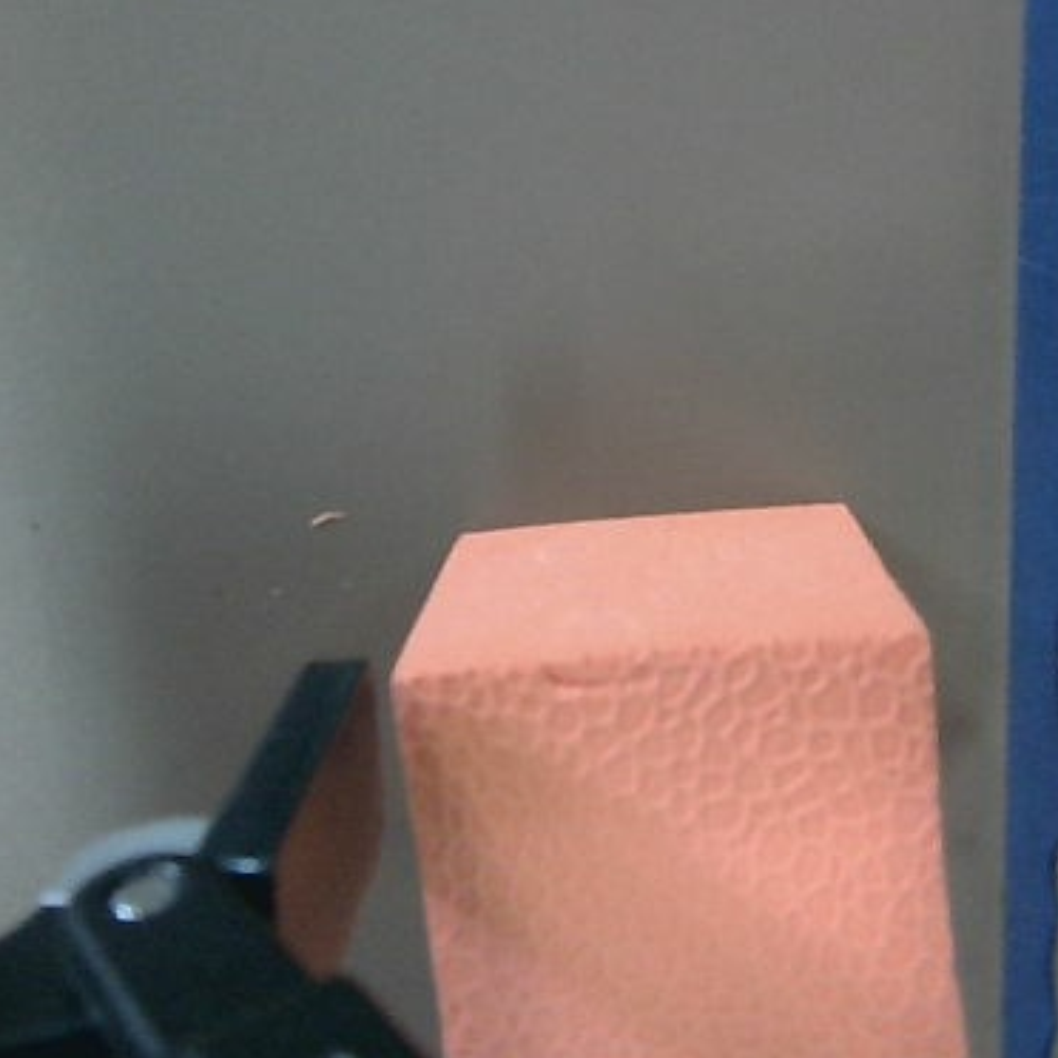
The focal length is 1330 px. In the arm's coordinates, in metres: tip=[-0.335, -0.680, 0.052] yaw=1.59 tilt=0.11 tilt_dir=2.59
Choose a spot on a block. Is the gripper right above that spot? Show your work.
Block: at (664, 718)
Spot straight below the gripper: (773, 696)
Error right in the picture ~ -0.013 m
Error up in the picture ~ 0.002 m
Picture right, in the arm's axes = (cos(yaw), sin(yaw)) = (cos(1.59), sin(1.59)) = (-0.019, 1.000)
Picture up, in the arm's axes = (-sin(yaw), cos(yaw)) = (-1.000, -0.019)
Move = error right * picture right + error up * picture up = -0.013 * (-0.019, 1.000) + 0.002 * (-1.000, -0.019) = (-0.002, -0.013) m
Target = tip + move = (-0.335, -0.680) + (-0.002, -0.013) = (-0.337, -0.693) m
Distance to move = sqrt((-0.002)**2 + (-0.013)**2) = 0.013 m
Lined up (within 0.02 m)? 0.013 < 0.02, so yes
